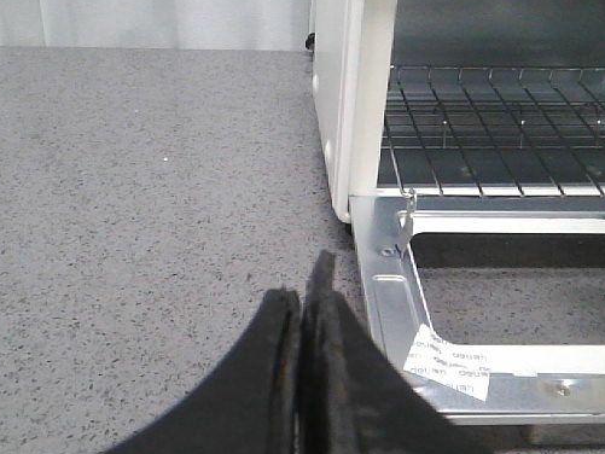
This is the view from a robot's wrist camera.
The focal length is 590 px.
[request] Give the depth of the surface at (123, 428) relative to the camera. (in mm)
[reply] Looks like 291mm.
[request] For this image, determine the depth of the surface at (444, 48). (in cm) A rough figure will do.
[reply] Around 55cm.
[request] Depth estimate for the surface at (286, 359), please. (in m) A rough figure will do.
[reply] Roughly 0.10m.
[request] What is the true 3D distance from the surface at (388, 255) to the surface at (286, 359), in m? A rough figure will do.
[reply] Just about 0.25m.
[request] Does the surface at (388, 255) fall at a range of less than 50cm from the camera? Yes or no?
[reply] yes
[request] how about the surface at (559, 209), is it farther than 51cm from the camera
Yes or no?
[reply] no
